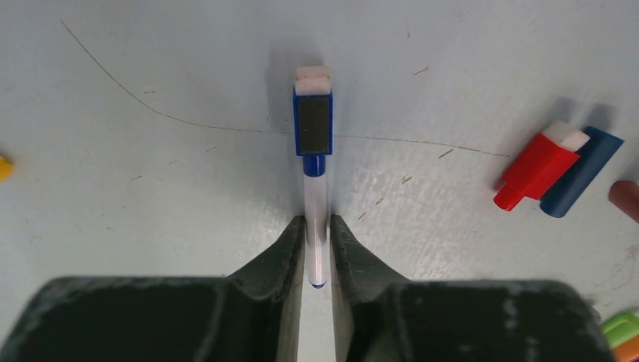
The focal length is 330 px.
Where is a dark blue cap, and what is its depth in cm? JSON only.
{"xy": [580, 181], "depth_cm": 13.2}
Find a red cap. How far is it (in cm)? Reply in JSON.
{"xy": [536, 170], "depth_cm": 12.6}
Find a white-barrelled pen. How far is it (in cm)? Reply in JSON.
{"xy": [315, 226], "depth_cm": 14.4}
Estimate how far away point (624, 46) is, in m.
0.11
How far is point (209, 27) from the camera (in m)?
0.10
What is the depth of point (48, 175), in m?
0.13
